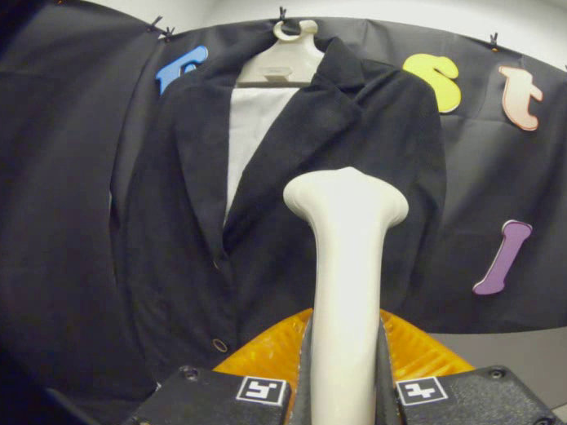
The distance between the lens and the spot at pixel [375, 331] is 105mm.
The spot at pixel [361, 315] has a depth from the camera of 108mm.
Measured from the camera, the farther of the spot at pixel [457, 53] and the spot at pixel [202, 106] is the spot at pixel [457, 53].
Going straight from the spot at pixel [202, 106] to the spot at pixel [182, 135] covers 50mm.
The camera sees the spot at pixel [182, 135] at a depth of 307mm.
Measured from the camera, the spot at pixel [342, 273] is 122mm away.
